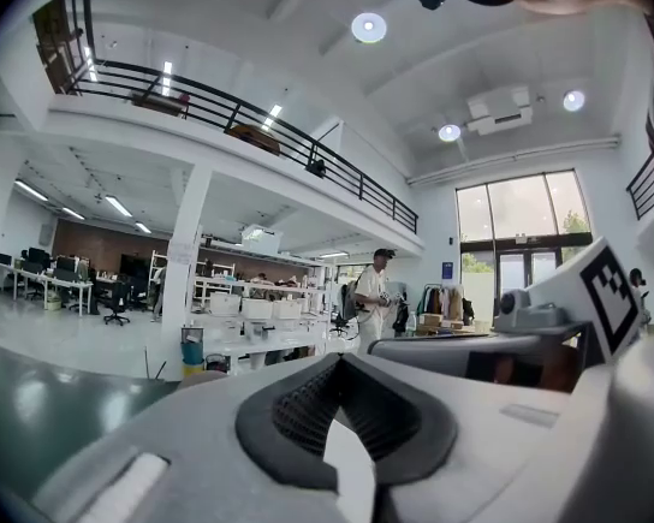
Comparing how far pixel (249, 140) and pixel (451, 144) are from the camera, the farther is pixel (451, 144).
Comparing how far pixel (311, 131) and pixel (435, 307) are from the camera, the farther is pixel (311, 131).
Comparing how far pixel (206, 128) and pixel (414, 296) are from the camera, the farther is pixel (414, 296).
